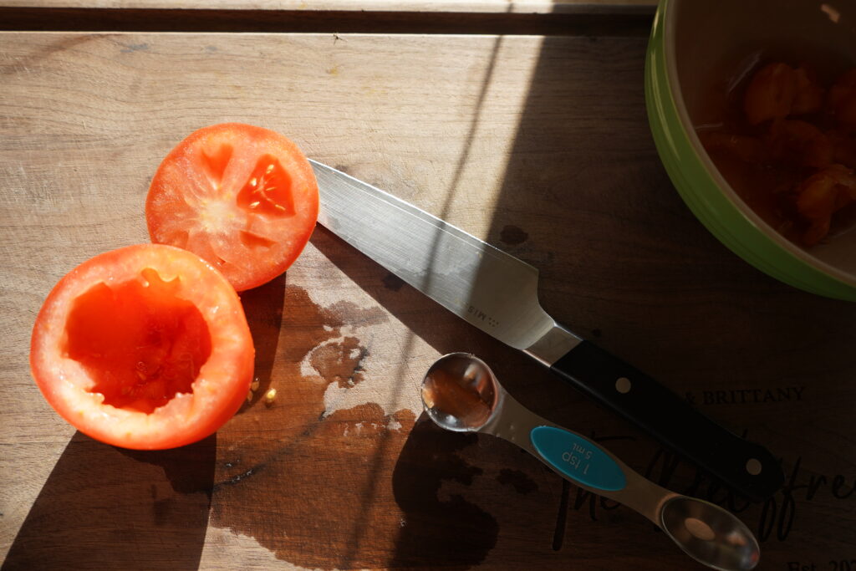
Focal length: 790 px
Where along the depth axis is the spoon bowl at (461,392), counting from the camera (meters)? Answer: Roughly 0.281 meters
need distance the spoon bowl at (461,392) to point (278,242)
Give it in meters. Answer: Roughly 0.083 meters
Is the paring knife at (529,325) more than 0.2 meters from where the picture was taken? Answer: Yes
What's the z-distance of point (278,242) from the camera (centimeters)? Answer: Roughly 27.2 centimeters
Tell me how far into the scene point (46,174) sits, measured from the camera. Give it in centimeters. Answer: Roughly 29.2 centimeters
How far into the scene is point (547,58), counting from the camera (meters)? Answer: Roughly 0.309 meters
